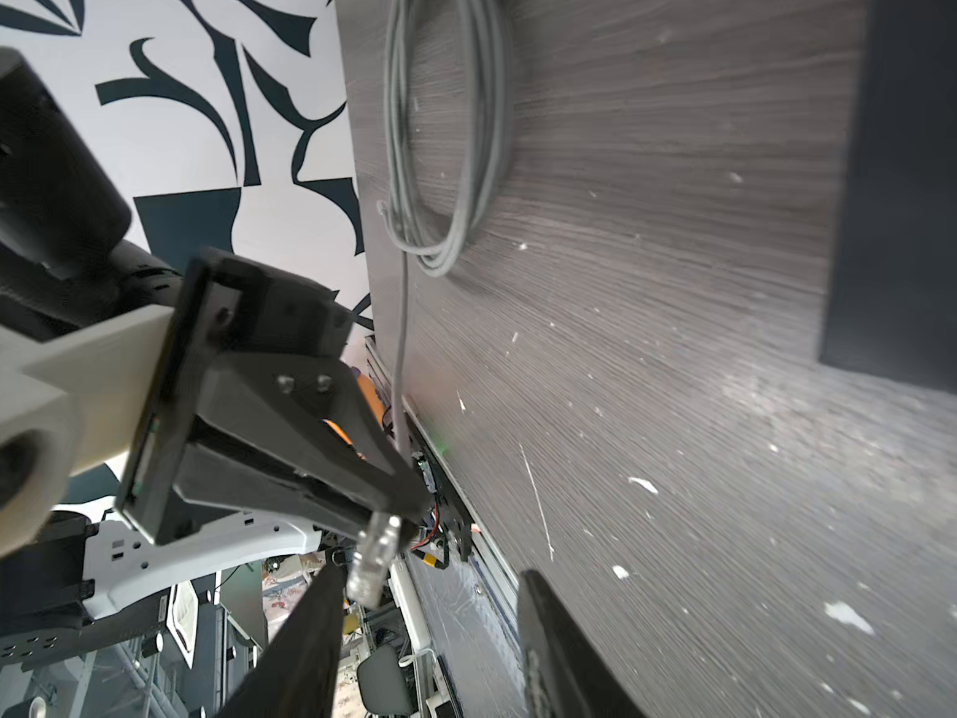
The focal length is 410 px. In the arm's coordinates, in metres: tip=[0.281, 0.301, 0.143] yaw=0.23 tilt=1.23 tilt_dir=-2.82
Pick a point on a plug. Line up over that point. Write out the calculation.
Plug: at (375, 550)
Where the gripper would land: (791, 446)
Gap right in the image ~ -0.023 m
Gap up in the image ~ -0.014 m
Image right, in the arm's axes = (cos(yaw), sin(yaw)) = (cos(0.23), sin(0.23)) = (0.974, 0.228)
Image up, in the arm's axes = (-sin(yaw), cos(yaw)) = (-0.228, 0.974)
Move = gap right * image right + gap up * image up = -0.023 * (0.974, 0.228) + (-0.014) * (-0.228, 0.974) = (-0.019, -0.019) m
Target = tip + move = (0.281, 0.301) + (-0.019, -0.019) = (0.262, 0.282) m
Length of the move = sqrt((-0.019)**2 + (-0.019)**2) = 0.027 m
Lined up before moving (within 0.02 m)? 0.027 >= 0.02, so no
